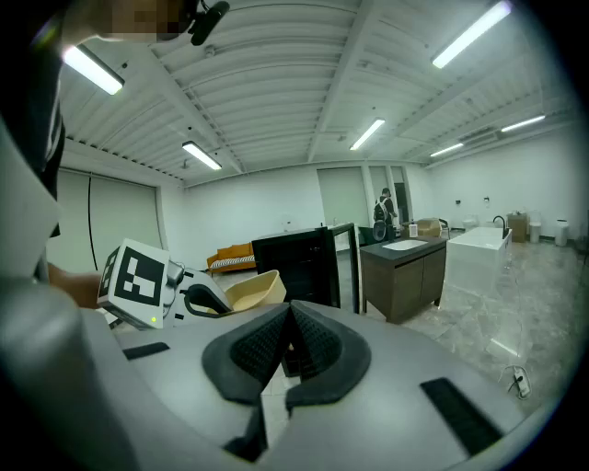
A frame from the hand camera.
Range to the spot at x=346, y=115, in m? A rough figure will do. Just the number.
2.0
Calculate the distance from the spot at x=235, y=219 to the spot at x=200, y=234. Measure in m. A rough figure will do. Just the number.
1.2
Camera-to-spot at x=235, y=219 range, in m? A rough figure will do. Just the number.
3.8
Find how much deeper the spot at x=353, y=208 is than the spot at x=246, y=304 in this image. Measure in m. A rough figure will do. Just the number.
3.8
